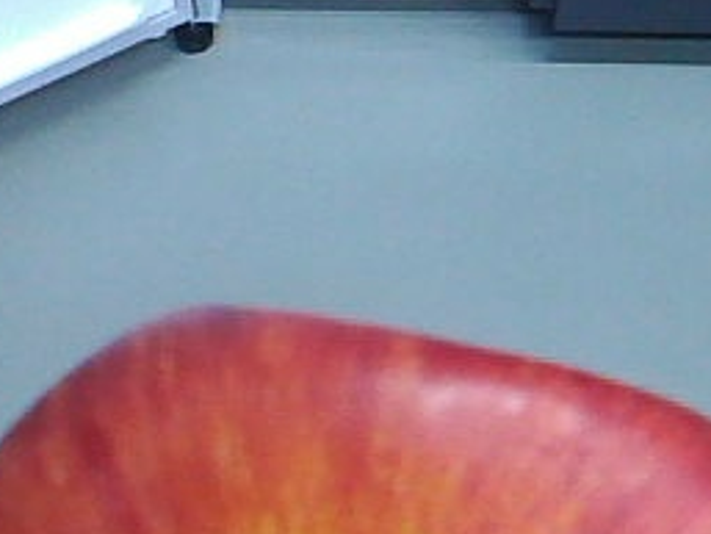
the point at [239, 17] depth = 153.3 cm.
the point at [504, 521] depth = 8.4 cm.
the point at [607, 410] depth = 9.1 cm.
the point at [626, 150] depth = 142.8 cm.
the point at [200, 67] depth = 148.7 cm.
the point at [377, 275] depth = 132.5 cm.
